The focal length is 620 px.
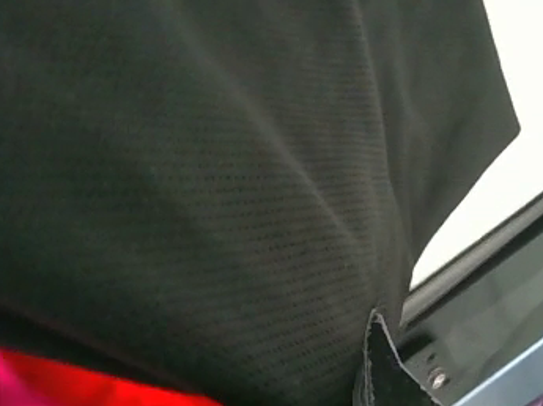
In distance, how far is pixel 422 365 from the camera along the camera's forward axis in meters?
0.376

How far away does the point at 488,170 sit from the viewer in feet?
1.032

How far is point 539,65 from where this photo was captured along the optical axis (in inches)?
11.24

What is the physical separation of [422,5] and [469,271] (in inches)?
7.32

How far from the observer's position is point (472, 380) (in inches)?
16.86

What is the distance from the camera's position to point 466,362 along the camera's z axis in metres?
0.408

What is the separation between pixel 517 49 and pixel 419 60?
7.8cm

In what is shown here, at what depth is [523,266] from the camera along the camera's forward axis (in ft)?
1.224

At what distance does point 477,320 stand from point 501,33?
7.68 inches

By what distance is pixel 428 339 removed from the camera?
1.223ft

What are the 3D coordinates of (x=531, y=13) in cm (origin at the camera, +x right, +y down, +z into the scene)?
(11.5, -8.4, 26.7)

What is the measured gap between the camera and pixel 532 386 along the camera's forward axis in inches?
18.79

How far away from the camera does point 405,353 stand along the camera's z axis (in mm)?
368

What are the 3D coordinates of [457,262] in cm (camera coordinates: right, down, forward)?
(10.8, 3.4, 34.9)

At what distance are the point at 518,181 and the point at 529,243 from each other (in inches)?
2.11

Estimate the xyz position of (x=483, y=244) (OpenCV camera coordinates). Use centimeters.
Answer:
(12.5, 2.4, 35.1)

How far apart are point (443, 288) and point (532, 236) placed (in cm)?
6.5
